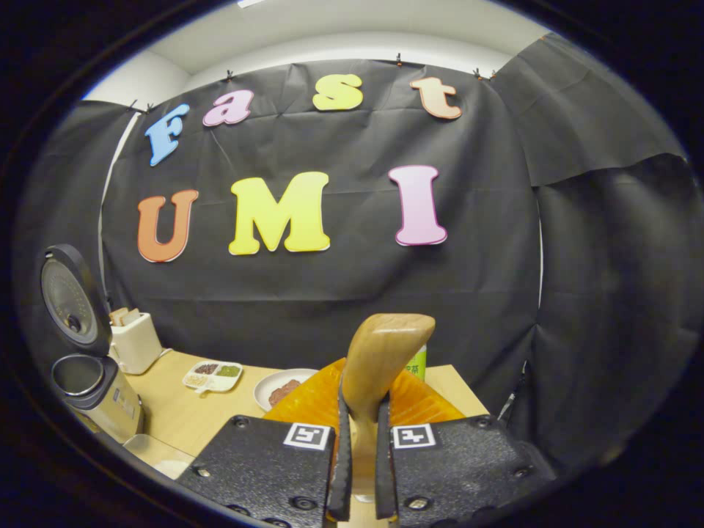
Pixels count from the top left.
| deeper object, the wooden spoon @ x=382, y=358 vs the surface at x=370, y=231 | surface at x=370, y=231 |
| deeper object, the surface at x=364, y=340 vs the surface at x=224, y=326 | surface at x=224, y=326 |
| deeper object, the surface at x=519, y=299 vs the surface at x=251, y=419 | surface at x=519, y=299 |
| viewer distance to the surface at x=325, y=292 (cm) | 74.3 |
